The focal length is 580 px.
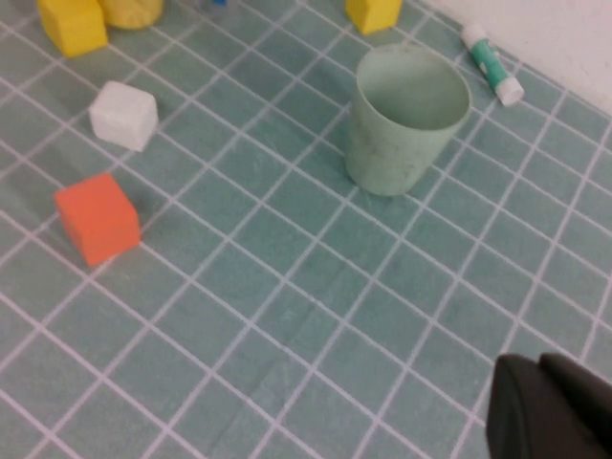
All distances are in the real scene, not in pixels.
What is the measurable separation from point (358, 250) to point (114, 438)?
0.203m

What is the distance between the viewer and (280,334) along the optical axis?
37.7cm

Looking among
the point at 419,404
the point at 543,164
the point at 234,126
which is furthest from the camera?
the point at 543,164

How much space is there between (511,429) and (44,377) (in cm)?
30.6

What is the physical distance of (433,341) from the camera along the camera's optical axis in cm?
39.5

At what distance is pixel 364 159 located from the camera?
16.34 inches

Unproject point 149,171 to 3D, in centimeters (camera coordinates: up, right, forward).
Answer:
(4.8, -10.9, 42.2)

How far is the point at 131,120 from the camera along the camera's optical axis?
408 mm

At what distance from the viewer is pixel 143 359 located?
0.353m

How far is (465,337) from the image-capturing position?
1.317 ft

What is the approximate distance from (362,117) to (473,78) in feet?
0.689

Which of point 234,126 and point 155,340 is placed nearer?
point 155,340

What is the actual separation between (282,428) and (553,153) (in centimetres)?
34.3

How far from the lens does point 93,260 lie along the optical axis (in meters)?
0.373

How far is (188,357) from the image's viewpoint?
35.9cm

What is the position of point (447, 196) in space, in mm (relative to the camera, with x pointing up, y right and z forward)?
(33, 119, 464)

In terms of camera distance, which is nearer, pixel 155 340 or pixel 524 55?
pixel 155 340

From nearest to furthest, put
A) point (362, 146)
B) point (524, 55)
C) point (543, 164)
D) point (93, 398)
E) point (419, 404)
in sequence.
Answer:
point (93, 398)
point (419, 404)
point (362, 146)
point (543, 164)
point (524, 55)

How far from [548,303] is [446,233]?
89 millimetres

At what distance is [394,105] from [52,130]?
0.255 metres

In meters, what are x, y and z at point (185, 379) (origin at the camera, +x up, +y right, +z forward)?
(-0.086, -0.069, 0.351)

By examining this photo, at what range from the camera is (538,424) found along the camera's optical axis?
0.087 m

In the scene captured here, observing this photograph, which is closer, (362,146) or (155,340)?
(155,340)
